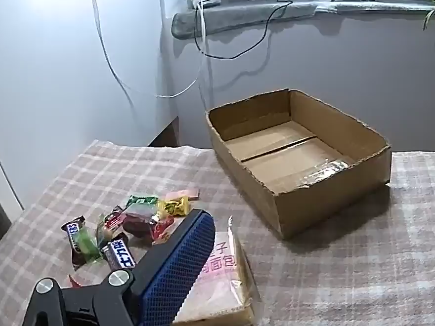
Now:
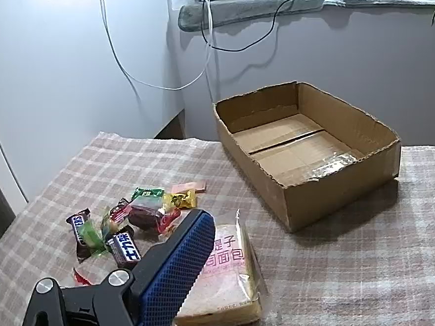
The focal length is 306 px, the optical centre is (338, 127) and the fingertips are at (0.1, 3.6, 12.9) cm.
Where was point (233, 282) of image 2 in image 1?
[226, 288]
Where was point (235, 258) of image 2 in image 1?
[227, 264]
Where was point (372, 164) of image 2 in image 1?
[363, 170]
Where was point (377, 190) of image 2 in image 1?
[369, 196]
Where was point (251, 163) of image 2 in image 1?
[243, 170]
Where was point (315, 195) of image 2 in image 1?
[307, 202]
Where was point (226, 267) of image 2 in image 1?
[218, 273]
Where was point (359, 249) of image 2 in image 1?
[351, 255]
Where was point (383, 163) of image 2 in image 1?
[374, 169]
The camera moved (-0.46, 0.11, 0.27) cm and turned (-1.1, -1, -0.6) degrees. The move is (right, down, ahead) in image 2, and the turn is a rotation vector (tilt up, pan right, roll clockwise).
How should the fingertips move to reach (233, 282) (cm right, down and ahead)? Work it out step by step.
Same point in image 1: (226, 288)
Lens distortion: too large to triangulate
Depth ~ 21.2 cm
Right of the camera ~ -8.4 cm
Down from the camera ~ 12.4 cm
From the fingertips = (right, down, depth) - fingertips = (-8.4, 12.4, 21.2) - (0.1, 3.6, 12.9) = (-8.5, 8.8, 8.3) cm
Between the fingers? no
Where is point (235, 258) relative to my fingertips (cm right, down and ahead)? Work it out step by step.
Same point in image 1: (227, 264)
Lens distortion: too large to triangulate
Depth ~ 23.3 cm
Right of the camera ~ -8.8 cm
Down from the camera ~ 11.2 cm
From the fingertips = (right, down, depth) - fingertips = (-8.8, 11.2, 23.3) - (0.1, 3.6, 12.9) = (-8.9, 7.6, 10.4) cm
Between the fingers? no
